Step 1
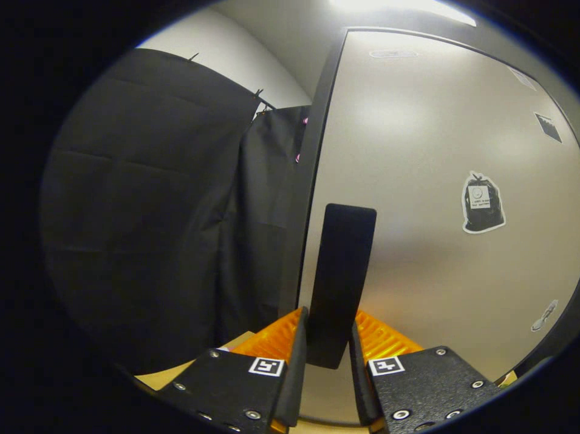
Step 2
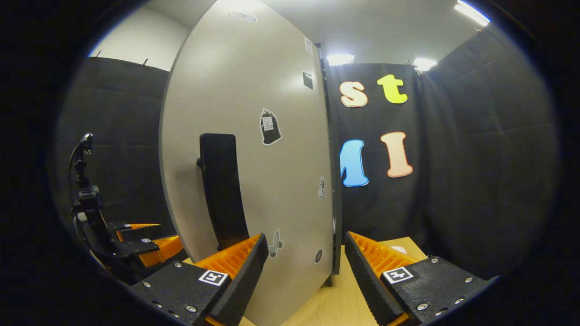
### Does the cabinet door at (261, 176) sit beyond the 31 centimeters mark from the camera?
No

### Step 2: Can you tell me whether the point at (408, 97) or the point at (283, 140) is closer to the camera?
The nearer one is the point at (283, 140).

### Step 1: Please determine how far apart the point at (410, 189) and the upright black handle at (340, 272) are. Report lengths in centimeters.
The distance is about 8.7 centimeters.

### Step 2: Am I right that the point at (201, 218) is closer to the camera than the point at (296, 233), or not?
Yes

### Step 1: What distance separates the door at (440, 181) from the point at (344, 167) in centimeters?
Roughly 7.8 centimeters in a straight line.

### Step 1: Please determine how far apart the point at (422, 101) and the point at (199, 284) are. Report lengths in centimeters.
105.5 centimeters

